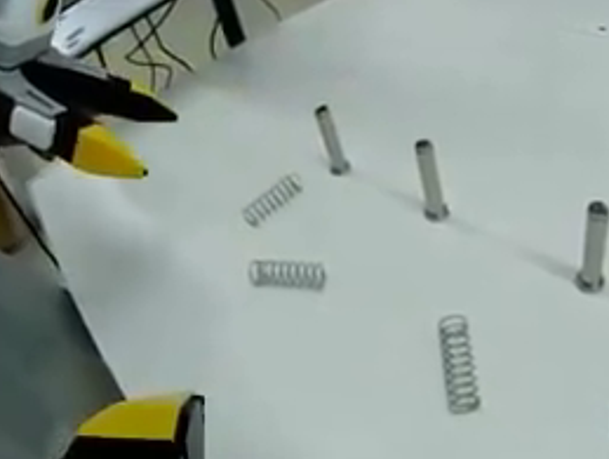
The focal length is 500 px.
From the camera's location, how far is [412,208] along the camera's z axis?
1.116ft

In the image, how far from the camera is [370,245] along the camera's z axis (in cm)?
32.6

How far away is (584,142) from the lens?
33.1 cm

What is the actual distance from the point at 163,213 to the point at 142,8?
29.6 cm

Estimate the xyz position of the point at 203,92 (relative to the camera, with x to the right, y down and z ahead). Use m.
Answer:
(-0.136, -0.173, 0.624)

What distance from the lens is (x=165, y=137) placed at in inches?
21.87

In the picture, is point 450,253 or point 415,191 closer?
point 450,253

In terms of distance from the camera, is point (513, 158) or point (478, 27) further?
point (478, 27)

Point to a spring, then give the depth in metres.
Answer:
[459,363], 0.236 metres

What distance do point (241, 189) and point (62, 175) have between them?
0.305 m

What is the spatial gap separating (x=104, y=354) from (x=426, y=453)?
23.0 centimetres

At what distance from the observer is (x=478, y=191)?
1.080ft

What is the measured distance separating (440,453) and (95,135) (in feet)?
0.854

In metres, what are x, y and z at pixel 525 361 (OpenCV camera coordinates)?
(0.108, 0.069, 0.227)

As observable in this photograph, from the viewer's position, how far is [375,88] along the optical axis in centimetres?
49.0

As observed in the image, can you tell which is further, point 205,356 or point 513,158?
point 513,158

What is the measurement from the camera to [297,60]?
61.4cm

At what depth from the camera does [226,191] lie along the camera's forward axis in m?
0.427
